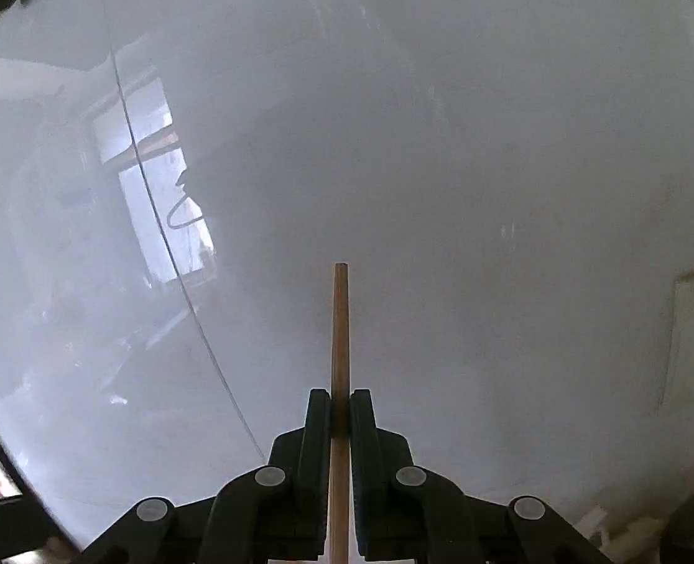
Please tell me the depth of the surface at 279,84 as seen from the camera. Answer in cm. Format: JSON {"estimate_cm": 16.3}
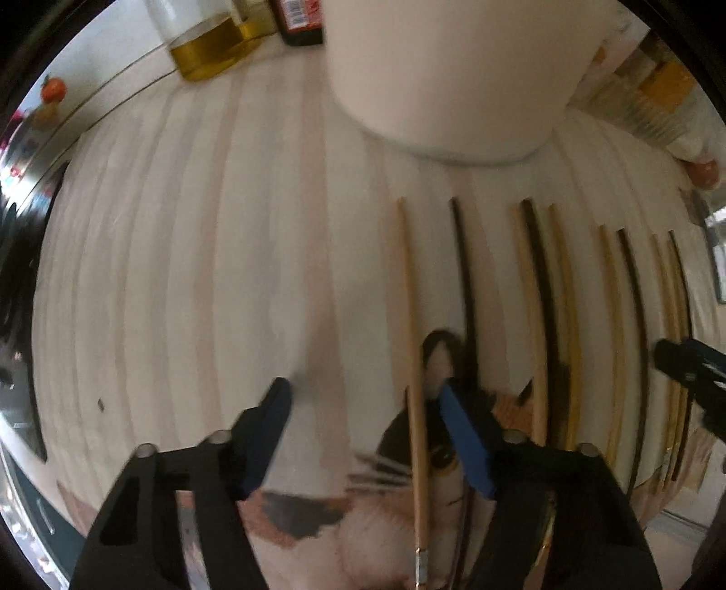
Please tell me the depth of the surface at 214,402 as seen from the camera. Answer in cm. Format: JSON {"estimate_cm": 11.5}
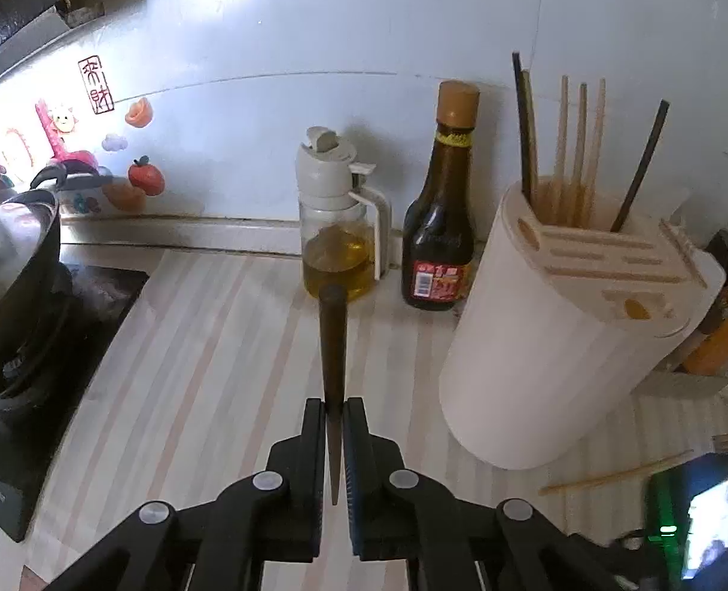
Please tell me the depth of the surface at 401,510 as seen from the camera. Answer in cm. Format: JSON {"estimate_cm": 7.0}
